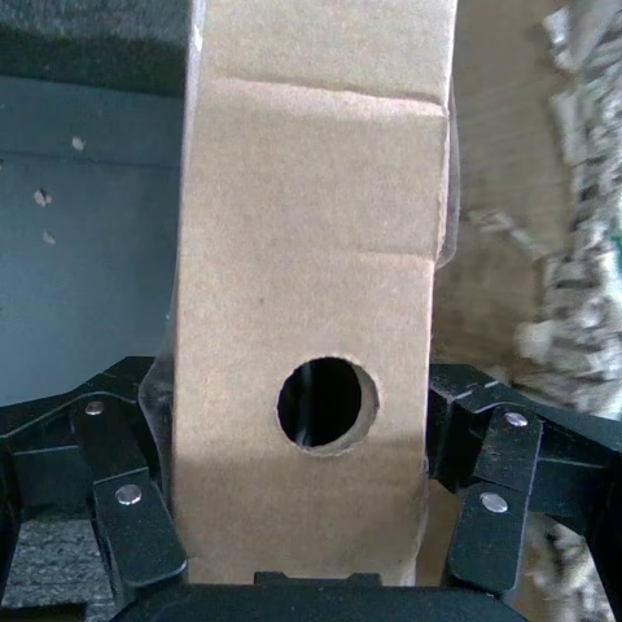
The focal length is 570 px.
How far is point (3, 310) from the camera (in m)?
0.335
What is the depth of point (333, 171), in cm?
10.7
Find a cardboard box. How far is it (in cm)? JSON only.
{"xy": [311, 201], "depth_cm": 10.7}
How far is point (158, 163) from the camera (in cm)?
34.0
